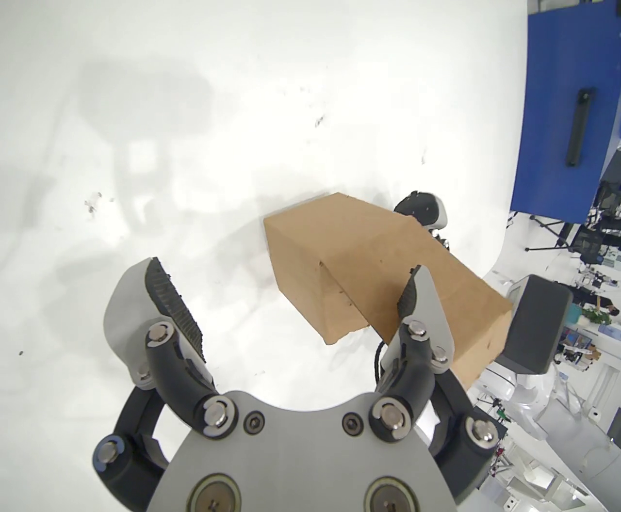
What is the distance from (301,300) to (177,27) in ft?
0.639

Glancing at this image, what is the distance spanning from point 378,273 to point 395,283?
0.011 m

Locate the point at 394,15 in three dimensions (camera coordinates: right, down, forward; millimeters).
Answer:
(82, -222, 191)

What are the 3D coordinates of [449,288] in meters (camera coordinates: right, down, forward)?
(0.087, 0.015, 0.134)

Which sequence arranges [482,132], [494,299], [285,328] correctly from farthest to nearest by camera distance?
[482,132], [285,328], [494,299]

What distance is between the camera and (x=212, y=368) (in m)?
0.225

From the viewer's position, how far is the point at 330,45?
0.174m

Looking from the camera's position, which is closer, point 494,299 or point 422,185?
point 494,299

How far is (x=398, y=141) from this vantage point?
9.80 inches

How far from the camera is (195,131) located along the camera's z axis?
15.0cm

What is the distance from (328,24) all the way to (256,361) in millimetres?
313

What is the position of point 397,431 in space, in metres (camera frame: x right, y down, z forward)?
(0.023, 0.040, 0.053)

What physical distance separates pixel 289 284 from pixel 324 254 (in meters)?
0.063

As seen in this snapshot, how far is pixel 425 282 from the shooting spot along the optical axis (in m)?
0.108

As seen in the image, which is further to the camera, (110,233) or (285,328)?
(285,328)

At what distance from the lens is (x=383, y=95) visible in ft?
0.712

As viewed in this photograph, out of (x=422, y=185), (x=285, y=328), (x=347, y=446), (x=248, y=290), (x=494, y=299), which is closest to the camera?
(x=347, y=446)

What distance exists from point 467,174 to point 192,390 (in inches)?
17.21

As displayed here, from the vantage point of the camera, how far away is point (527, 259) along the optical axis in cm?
323.4

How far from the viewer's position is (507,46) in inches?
11.43

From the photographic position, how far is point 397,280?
136mm

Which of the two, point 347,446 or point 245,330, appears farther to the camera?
point 245,330

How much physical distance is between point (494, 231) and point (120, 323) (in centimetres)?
63.5
